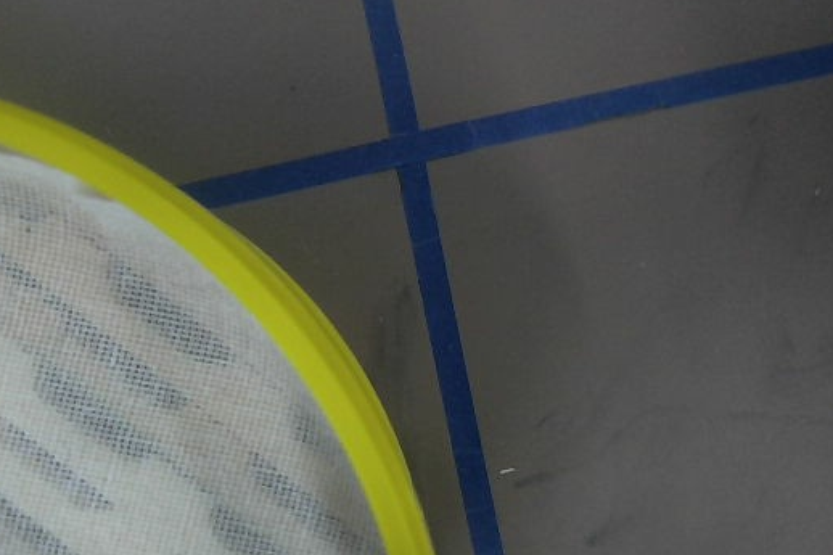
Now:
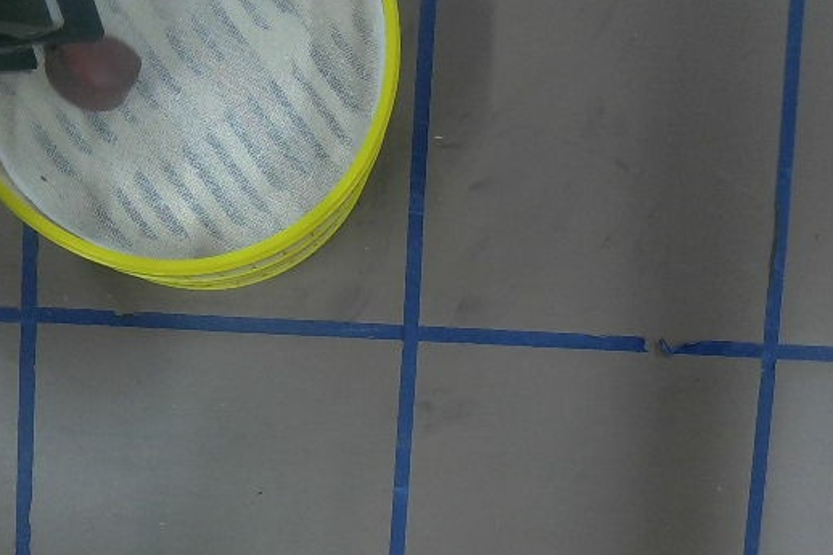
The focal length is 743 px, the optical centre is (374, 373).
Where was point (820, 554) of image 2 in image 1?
out of view
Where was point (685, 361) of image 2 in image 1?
out of view
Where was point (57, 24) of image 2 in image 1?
moved
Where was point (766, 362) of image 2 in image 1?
out of view
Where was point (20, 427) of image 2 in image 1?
out of view
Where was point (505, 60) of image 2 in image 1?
[591, 302]
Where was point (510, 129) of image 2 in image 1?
[632, 420]
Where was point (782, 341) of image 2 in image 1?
out of view
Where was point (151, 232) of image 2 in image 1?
out of view
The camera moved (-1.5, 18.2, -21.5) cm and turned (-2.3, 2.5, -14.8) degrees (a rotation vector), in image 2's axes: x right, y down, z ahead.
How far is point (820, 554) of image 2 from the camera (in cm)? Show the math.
In image 1: out of view, so can't triangulate
Depth ≈ 50.3 cm
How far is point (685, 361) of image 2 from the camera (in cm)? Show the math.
In image 1: out of view, so can't triangulate
Depth ≈ 49.0 cm
